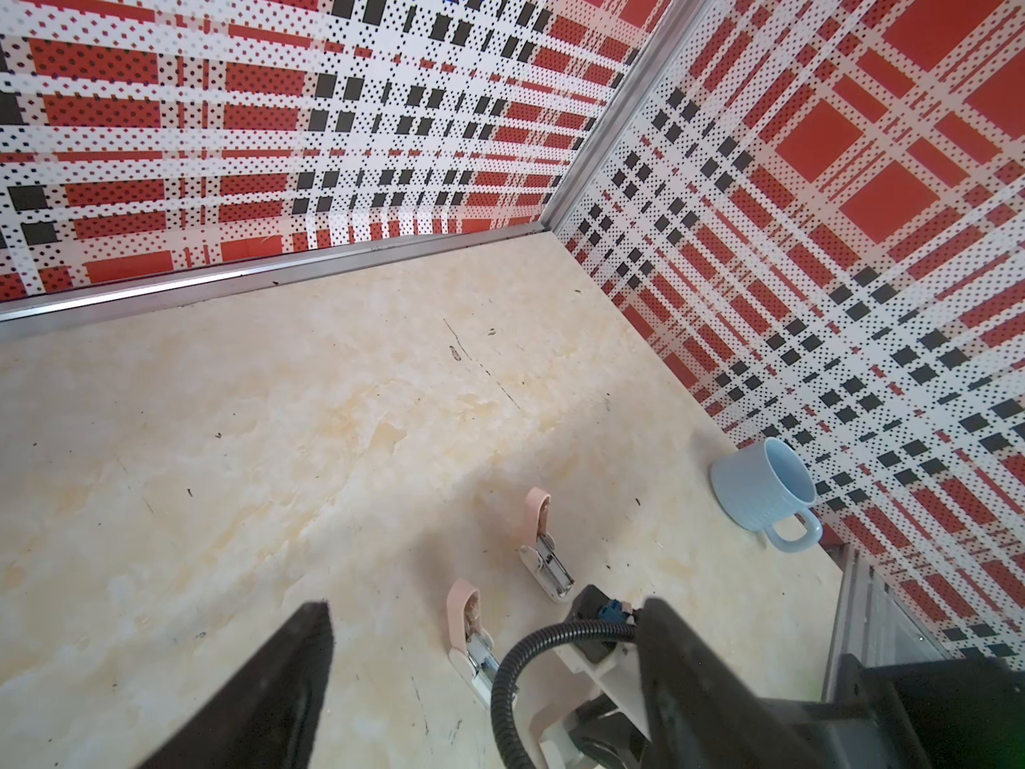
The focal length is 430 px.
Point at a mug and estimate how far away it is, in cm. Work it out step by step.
Location: (762, 479)
Endpoints: (731, 517), (812, 481)
Apparent span = √((812 − 731)² + (517 − 481)²) = 89 px
Actual span ≈ 11.5 cm
Distance = focal length × actual span ÷ apparent span = 430 × 11.5 ÷ 89 = 55.6 cm
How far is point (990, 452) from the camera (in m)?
0.57
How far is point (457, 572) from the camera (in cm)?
39.1
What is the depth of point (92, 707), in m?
0.25
